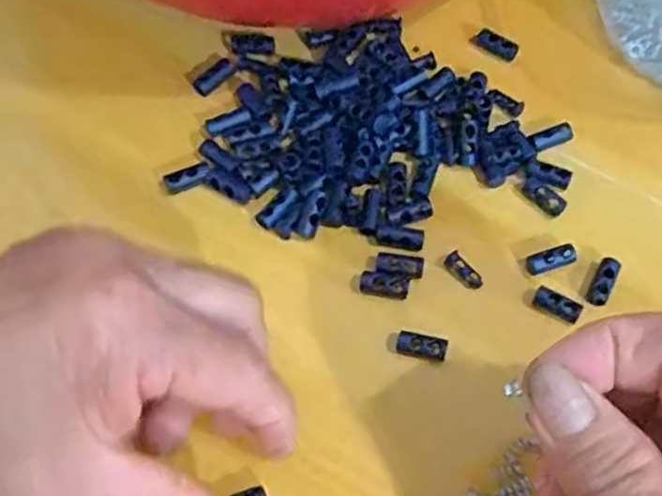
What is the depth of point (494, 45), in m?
0.321
